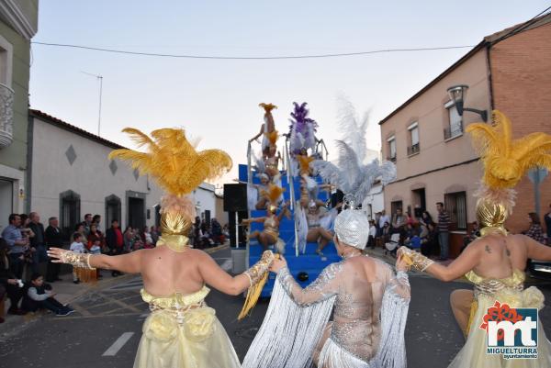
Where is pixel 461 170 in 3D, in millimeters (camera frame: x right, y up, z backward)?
(6228, 461, -14891)

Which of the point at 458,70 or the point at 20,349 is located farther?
the point at 458,70

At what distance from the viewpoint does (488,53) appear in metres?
13.2

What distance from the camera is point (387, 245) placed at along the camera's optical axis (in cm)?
1498

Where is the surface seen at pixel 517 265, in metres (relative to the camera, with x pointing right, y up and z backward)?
(1.86, -0.63, -3.42)

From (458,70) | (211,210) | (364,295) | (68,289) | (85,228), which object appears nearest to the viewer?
(364,295)

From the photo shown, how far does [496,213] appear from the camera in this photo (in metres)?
3.54

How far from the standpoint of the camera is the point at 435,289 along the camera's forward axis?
9.20 metres

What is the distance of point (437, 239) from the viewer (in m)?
14.9

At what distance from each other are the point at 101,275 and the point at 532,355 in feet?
37.6

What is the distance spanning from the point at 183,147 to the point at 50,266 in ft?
31.2

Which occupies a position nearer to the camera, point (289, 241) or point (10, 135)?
point (289, 241)

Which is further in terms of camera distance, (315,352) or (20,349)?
(20,349)

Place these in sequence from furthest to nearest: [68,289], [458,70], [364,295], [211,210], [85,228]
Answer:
[211,210] → [458,70] → [85,228] → [68,289] → [364,295]

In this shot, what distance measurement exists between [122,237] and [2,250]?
6294 millimetres

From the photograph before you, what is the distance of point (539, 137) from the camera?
369cm

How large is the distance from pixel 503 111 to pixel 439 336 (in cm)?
927

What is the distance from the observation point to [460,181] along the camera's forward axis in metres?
14.9

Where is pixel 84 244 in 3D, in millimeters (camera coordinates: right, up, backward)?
(-4367, -1382, -10141)

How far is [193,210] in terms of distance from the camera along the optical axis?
3.14 meters

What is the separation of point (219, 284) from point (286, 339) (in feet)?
2.04

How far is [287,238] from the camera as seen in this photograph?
334 inches

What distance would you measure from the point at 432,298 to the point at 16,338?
22.2 feet
